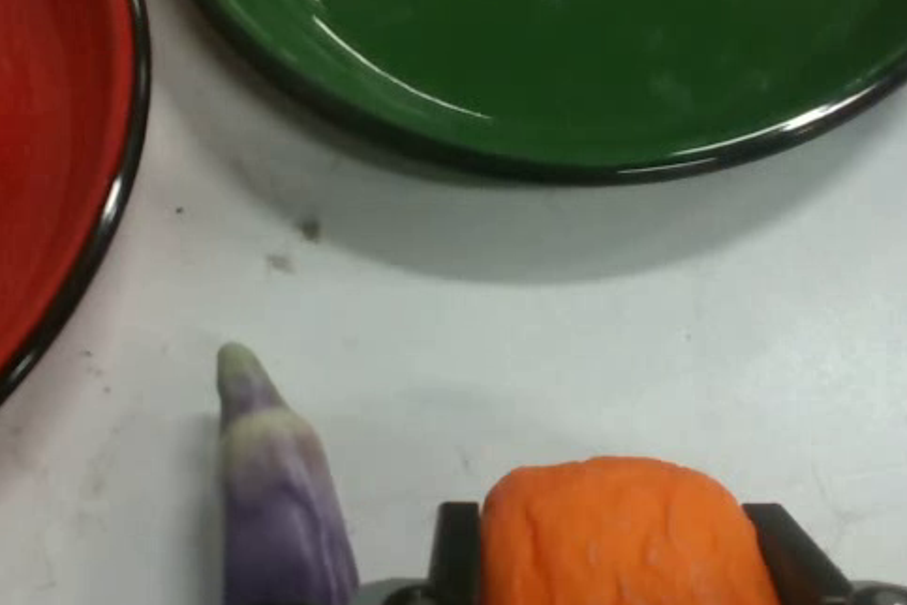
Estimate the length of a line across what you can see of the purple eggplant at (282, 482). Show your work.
Real size ≈ 2.2 cm
Edge pixels: (221, 484), (333, 481)
Apparent size = √((333 - 221)² + (484 - 481)²) = 112 px
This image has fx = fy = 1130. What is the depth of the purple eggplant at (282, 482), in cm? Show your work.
Distance = focal length × real size / apparent size = 1130 × 2.2 / 112 = 22.2 cm
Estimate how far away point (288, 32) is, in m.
0.278
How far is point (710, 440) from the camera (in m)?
0.254
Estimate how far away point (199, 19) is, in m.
0.303
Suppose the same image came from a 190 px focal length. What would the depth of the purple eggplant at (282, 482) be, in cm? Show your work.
Distance = focal length × real size / apparent size = 190 × 2.2 / 112 = 3.7 cm
